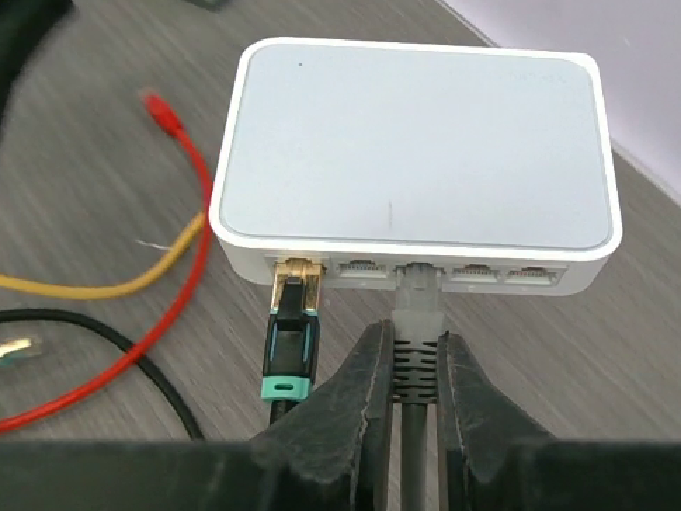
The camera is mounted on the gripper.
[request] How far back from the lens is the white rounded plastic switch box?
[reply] Approx. 157 millimetres
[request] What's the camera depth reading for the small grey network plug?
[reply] Approx. 146 millimetres
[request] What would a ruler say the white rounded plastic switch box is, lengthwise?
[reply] Approx. 102 millimetres
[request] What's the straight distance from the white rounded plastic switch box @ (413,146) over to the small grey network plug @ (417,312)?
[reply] Approx. 43 millimetres
